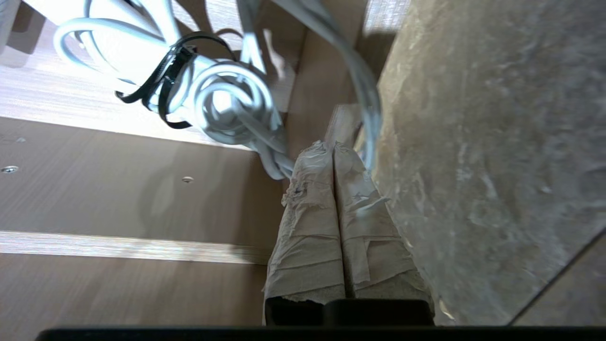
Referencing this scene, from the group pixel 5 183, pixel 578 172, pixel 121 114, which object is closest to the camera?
pixel 578 172

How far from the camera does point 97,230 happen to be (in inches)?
7.57

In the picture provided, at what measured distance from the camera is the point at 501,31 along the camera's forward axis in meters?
0.216

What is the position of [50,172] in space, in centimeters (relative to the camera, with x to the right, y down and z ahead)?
(-18.7, 0.2, 22.2)

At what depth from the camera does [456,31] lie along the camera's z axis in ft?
0.858

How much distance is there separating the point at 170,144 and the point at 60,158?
8.3 centimetres

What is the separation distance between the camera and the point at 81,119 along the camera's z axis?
0.270 metres

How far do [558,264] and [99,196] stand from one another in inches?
11.42

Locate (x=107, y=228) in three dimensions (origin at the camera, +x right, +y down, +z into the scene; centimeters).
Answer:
(-12.8, 3.7, 19.6)

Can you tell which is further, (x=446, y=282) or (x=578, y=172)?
(x=446, y=282)

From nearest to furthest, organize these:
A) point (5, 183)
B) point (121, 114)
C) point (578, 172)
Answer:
point (578, 172), point (5, 183), point (121, 114)

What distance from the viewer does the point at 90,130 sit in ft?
0.896

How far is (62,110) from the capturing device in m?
0.263

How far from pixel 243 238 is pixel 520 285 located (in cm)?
17.8

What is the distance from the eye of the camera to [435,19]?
0.293 meters

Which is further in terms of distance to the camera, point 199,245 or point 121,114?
point 121,114

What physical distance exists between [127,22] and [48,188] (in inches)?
5.33

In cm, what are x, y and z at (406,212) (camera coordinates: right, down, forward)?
(10.0, 4.1, 30.1)

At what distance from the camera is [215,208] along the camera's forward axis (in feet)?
0.769

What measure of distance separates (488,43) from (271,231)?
21.5 cm

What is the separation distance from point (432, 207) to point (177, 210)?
0.209 meters

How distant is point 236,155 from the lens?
0.298m
